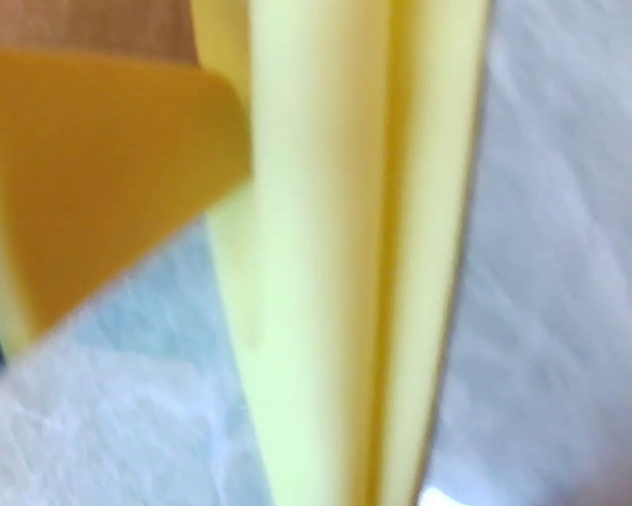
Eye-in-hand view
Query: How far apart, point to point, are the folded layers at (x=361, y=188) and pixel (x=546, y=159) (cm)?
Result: 2.1cm
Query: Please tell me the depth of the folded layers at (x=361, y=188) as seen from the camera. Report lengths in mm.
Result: 74mm
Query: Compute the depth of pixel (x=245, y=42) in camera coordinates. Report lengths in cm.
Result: 8.8cm
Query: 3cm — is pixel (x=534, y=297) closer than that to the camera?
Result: nope
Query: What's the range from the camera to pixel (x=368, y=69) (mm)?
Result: 71mm
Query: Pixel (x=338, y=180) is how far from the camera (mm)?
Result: 73mm
